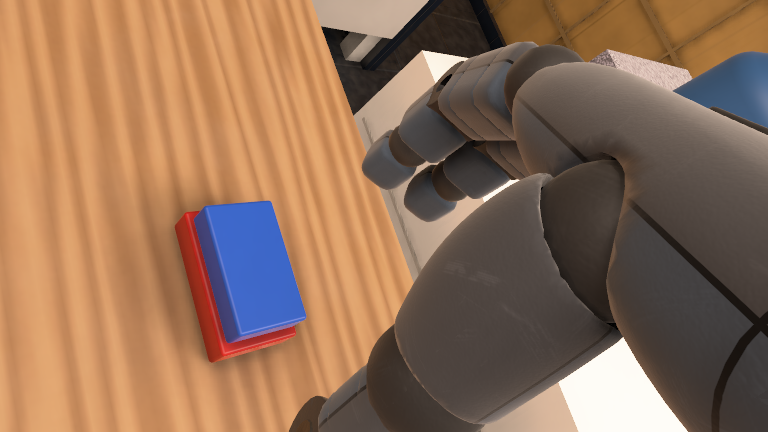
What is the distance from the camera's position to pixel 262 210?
294 millimetres

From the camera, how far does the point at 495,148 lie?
5.83 inches

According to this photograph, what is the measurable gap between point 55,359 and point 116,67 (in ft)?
0.565

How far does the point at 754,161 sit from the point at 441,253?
4.2 cm

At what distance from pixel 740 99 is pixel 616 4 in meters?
1.822

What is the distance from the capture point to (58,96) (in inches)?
11.45

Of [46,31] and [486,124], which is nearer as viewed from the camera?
[486,124]

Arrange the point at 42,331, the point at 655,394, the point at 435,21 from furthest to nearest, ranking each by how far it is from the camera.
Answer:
the point at 435,21
the point at 655,394
the point at 42,331

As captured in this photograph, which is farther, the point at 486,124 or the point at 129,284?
the point at 129,284

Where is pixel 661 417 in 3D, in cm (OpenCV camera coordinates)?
(22.3, 16.2, 42.9)

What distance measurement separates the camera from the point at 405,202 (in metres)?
0.185

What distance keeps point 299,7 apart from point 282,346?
0.921 feet

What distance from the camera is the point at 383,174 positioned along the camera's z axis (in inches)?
6.95

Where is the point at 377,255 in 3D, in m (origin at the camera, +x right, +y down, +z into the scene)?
(-0.005, 0.028, 0.384)

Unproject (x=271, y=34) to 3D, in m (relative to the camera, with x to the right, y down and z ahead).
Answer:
(-0.086, -0.139, 0.409)

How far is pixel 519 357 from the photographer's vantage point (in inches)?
2.93

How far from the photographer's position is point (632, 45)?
76.15 inches

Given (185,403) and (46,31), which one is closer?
(185,403)

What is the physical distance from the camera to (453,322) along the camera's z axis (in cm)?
7.8

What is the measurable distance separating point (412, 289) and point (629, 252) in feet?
0.120

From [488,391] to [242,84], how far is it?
336 mm

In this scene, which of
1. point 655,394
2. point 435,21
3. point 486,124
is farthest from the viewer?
point 435,21

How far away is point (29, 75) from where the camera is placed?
28.6 centimetres
